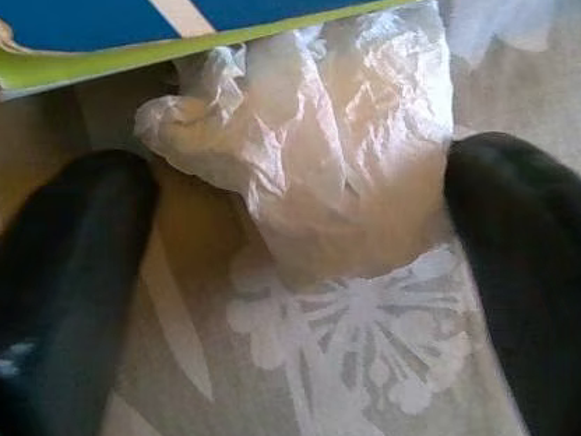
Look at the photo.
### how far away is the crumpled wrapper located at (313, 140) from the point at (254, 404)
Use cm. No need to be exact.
5

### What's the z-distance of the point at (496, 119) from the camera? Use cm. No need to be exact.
13

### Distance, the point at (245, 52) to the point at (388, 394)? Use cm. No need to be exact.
7

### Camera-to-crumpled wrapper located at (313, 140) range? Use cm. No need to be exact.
9

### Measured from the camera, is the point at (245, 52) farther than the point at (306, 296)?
No.

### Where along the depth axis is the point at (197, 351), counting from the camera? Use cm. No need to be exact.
10

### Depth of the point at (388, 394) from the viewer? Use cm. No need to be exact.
12

